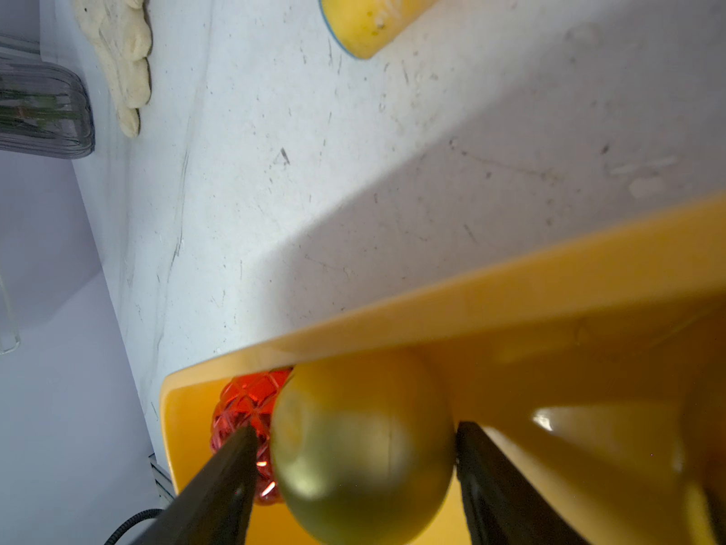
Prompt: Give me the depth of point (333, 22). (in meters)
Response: 0.088

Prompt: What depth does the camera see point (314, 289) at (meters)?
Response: 0.153

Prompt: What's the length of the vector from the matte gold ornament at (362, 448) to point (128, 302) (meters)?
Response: 0.504

